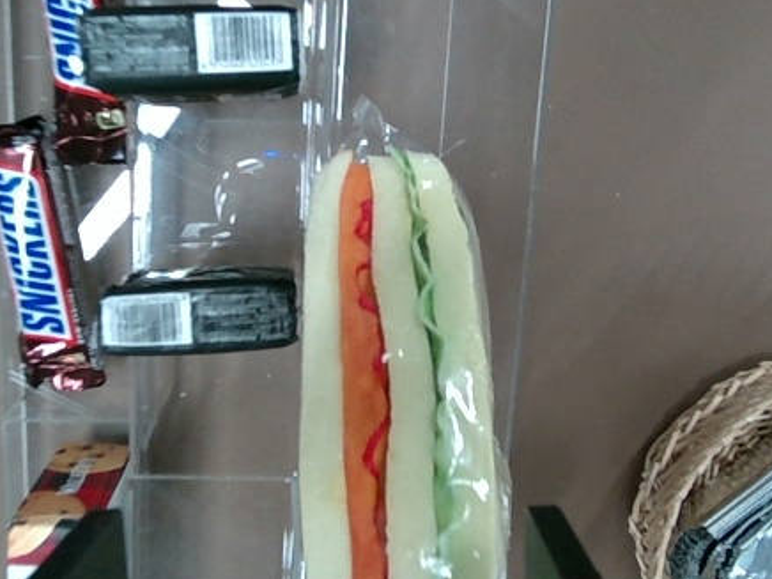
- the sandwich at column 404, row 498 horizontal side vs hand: Right.
